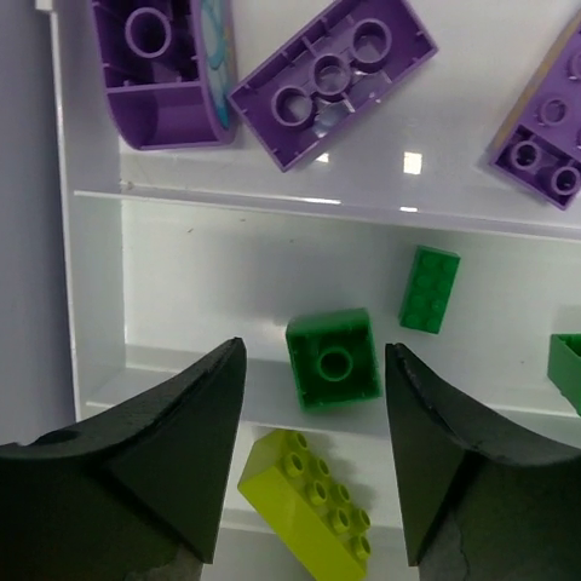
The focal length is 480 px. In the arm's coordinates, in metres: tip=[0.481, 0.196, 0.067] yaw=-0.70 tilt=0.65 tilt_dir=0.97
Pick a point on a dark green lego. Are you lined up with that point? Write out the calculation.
Dark green lego: at (329, 344)
Spot straight below the gripper: (323, 323)
Gap right in the image ≈ 0.002 m
Gap up in the image ≈ -0.009 m
Image right, in the arm's axes = (cos(yaw), sin(yaw)) = (cos(-0.70), sin(-0.70)) = (0.765, -0.644)
Image up, in the arm's axes = (-sin(yaw), cos(yaw)) = (0.644, 0.765)
Move = gap right · image right + gap up · image up = 0.002 · (0.765, -0.644) + (-0.009) · (0.644, 0.765) = (-0.004, -0.008) m
Target = tip + move = (0.481, 0.196) + (-0.004, -0.008) = (0.477, 0.188) m
Distance to move = √((-0.004)² + (-0.008)²) = 0.009 m
Lined up (within 0.02 m)? 0.009 < 0.02, so yes
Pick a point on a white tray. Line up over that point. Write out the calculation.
White tray: at (171, 279)
Spot straight below the gripper: (323, 323)
Gap right in the image ≈ -0.066 m
Gap up in the image ≈ 0.011 m
Image right, in the arm's axes = (cos(yaw), sin(yaw)) = (cos(-0.70), sin(-0.70)) = (0.765, -0.644)
Image up, in the arm's axes = (-sin(yaw), cos(yaw)) = (0.644, 0.765)
Move = gap right · image right + gap up · image up = -0.066 · (0.765, -0.644) + 0.011 · (0.644, 0.765) = (-0.043, 0.051) m
Target = tip + move = (0.481, 0.196) + (-0.043, 0.051) = (0.438, 0.247) m
Distance to move = √((-0.043)² + 0.051²) = 0.067 m
Lined up already (within 0.02 m)? 0.067 ≥ 0.02, so no
